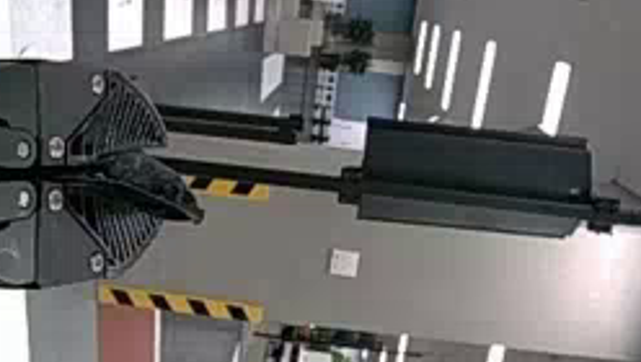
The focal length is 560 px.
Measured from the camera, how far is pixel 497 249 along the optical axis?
2.441 m

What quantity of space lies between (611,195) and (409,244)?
1.250 m

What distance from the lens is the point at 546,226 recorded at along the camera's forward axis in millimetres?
1744

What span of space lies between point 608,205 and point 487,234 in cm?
82.3

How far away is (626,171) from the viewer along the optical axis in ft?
9.876

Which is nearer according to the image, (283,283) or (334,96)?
(283,283)

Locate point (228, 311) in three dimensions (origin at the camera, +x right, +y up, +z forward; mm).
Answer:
(-425, -608, 2628)

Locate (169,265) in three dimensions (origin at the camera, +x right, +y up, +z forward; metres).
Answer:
(-0.685, -0.382, 2.574)

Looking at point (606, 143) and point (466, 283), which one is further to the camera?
point (606, 143)

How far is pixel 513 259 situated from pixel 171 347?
280.6 centimetres

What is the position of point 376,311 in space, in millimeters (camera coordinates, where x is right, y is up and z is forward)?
(257, -600, 2568)

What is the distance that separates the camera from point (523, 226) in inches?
69.30

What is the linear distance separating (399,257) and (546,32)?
9.593 ft

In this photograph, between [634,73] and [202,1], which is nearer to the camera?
[634,73]

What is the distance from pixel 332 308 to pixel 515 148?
1.244 meters

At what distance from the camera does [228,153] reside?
262.6 cm

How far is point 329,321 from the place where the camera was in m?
2.599

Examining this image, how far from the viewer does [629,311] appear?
97.59 inches

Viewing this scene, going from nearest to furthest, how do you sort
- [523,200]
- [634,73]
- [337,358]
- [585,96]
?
[523,200]
[634,73]
[585,96]
[337,358]

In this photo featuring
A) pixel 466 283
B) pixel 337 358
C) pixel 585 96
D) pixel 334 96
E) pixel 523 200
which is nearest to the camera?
pixel 523 200

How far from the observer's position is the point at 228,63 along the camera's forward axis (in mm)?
4653

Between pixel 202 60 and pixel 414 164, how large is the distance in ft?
8.500

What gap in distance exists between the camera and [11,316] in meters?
0.629
